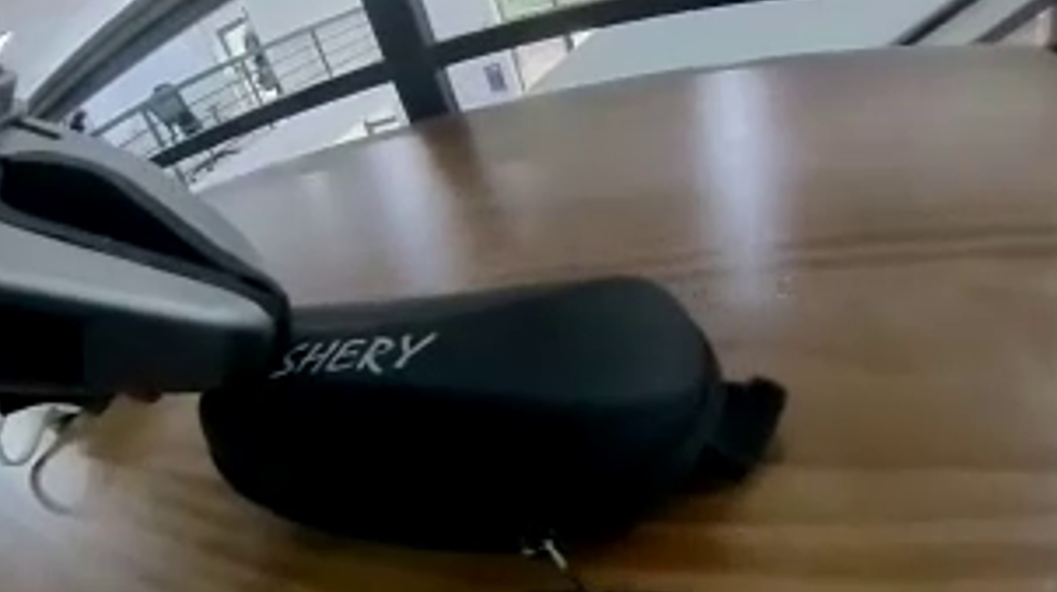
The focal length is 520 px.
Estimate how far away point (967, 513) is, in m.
0.112
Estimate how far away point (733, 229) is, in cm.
22.8
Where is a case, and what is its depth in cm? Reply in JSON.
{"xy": [481, 401], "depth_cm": 10.8}
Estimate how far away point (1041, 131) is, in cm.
24.1
